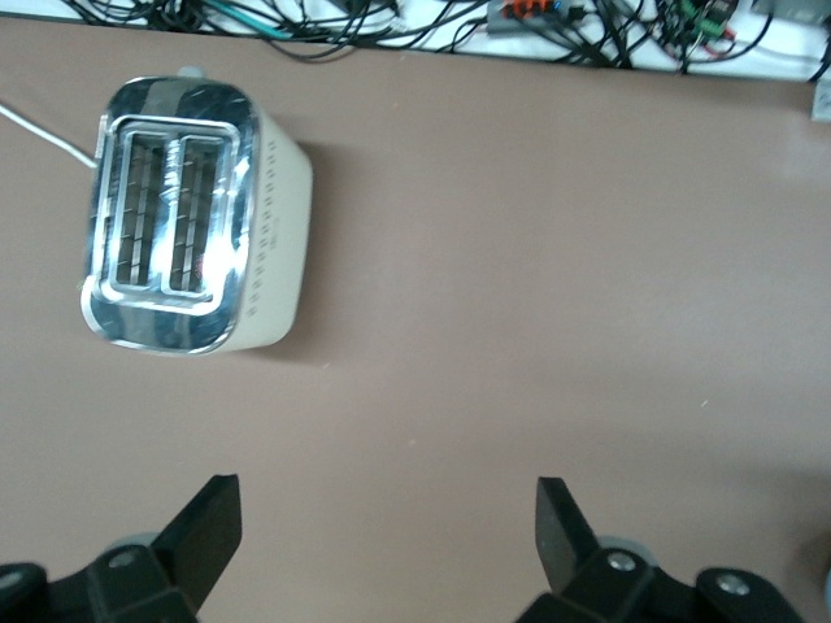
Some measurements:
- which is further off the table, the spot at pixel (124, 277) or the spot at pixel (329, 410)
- The spot at pixel (124, 277).
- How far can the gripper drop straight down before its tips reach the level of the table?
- Approximately 445 mm.
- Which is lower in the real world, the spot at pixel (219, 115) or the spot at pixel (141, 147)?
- The spot at pixel (141, 147).
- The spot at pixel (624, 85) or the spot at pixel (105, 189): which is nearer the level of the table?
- The spot at pixel (624, 85).
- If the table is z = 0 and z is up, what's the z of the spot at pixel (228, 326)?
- Approximately 174 mm.
